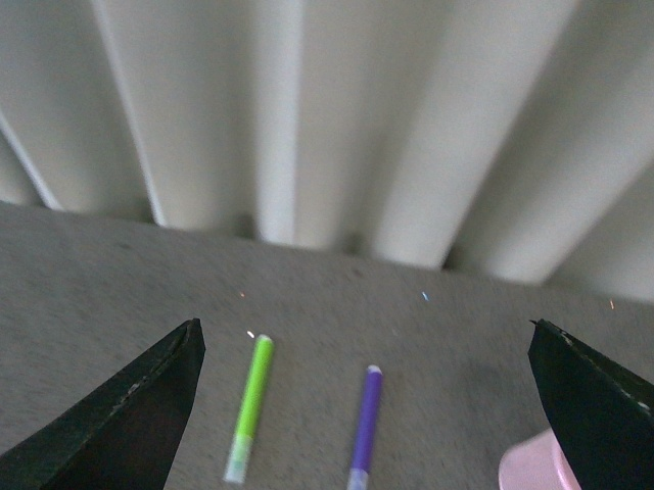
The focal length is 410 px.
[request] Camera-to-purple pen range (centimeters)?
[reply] 35.8
